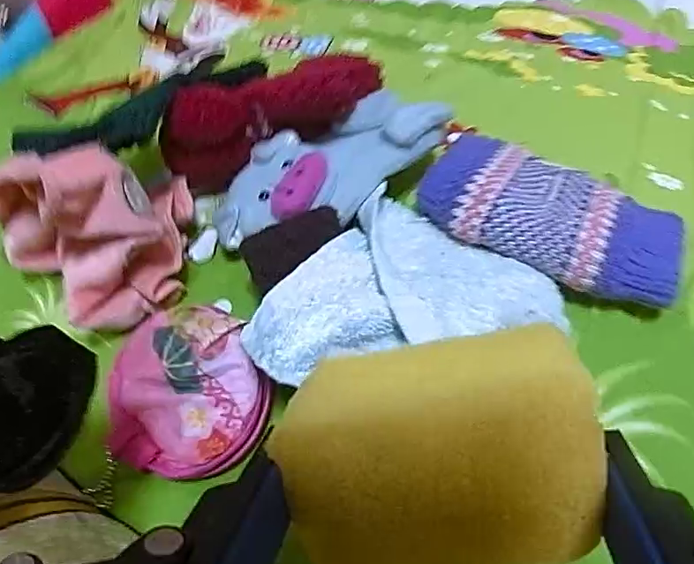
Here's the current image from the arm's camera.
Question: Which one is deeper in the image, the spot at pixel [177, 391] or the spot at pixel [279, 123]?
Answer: spot at pixel [279, 123]

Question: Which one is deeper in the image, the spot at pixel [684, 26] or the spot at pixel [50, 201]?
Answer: spot at pixel [684, 26]

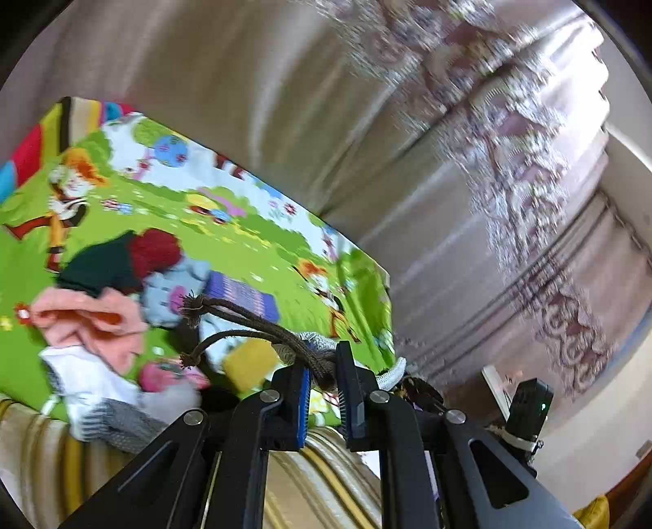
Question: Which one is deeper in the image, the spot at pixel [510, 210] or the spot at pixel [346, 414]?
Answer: spot at pixel [510, 210]

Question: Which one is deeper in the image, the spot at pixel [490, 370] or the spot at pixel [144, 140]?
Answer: spot at pixel [490, 370]

